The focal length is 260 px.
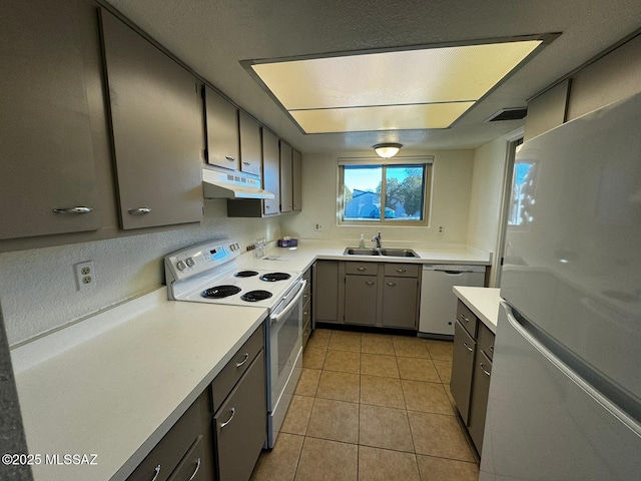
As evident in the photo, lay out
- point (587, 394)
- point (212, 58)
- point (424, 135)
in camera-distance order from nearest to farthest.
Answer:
point (587, 394) < point (212, 58) < point (424, 135)

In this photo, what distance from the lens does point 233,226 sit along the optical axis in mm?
2365

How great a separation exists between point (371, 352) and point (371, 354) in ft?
0.12

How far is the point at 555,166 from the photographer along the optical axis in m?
0.73

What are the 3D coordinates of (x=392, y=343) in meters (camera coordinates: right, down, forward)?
(0.77, 1.11, 2.82)

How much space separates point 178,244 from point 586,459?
192 centimetres

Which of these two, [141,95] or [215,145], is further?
[215,145]

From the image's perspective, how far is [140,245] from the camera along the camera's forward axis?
138cm

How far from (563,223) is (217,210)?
201 cm

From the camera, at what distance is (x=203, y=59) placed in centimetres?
123

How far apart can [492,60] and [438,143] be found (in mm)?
1648

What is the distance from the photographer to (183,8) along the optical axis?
918 mm

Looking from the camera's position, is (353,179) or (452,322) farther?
(353,179)

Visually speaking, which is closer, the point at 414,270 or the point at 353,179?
the point at 414,270

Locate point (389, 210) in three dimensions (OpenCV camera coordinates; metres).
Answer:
(0.92, -0.40, 3.52)

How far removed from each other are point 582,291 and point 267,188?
208cm

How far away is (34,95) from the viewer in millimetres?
668

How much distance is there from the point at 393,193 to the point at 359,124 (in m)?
1.47

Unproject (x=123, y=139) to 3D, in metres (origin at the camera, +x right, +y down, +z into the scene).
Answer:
(-0.70, -0.36, 0.93)

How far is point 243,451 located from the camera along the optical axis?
1.24m

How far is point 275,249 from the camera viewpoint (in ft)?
10.8

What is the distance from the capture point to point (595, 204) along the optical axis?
1.96ft

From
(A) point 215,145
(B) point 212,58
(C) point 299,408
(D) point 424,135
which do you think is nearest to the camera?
(B) point 212,58
